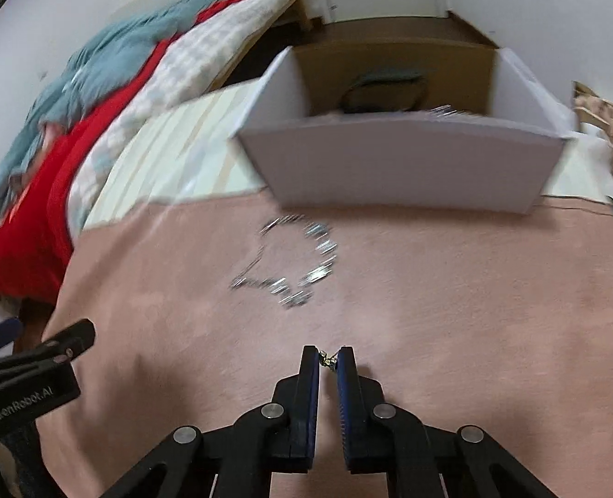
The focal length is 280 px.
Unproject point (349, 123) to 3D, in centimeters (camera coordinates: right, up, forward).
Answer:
(1.9, 5.9, 12.3)

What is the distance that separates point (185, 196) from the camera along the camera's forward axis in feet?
0.776

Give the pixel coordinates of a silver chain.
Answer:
[293, 264]

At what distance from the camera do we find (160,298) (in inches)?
7.52

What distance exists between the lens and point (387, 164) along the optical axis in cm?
14.3

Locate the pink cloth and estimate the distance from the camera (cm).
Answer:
[468,315], 13.0 cm

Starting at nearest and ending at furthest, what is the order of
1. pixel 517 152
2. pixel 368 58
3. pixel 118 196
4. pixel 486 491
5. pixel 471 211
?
pixel 486 491 < pixel 517 152 < pixel 471 211 < pixel 368 58 < pixel 118 196

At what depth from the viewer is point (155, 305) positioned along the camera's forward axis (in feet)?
0.620

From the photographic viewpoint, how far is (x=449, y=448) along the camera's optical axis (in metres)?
0.056

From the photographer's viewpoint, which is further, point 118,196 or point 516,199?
point 118,196

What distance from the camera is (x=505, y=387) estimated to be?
0.345ft

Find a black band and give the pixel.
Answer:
(380,89)

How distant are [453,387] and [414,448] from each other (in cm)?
7.8

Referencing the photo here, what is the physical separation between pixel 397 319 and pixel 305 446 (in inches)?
3.67

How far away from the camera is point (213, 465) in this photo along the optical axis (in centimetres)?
5.8

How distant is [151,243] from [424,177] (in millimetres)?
216

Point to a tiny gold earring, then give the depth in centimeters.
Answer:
(327, 360), 13.3 centimeters

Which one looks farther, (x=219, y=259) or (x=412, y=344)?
(x=219, y=259)

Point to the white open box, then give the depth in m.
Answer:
[399, 172], 0.146 m

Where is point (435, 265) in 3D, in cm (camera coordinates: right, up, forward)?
(7.2, -0.8, 14.9)

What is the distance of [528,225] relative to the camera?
14.3 centimetres
